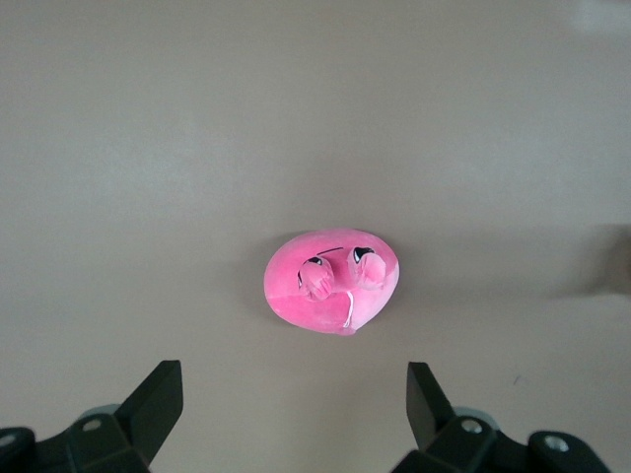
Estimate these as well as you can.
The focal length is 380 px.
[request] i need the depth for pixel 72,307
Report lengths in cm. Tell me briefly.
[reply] Roughly 60.7 centimetres.
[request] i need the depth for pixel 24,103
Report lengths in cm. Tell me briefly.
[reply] Roughly 57.0 centimetres.
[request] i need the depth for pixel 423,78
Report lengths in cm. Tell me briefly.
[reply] Roughly 59.5 centimetres.
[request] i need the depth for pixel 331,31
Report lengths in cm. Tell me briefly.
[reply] Roughly 58.1 centimetres.
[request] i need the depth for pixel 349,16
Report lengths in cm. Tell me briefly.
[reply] Roughly 58.0 centimetres.
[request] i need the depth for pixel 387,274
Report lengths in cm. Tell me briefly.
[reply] Roughly 50.1 centimetres.
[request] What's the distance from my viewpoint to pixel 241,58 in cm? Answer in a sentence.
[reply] I'd estimate 57.9 centimetres.
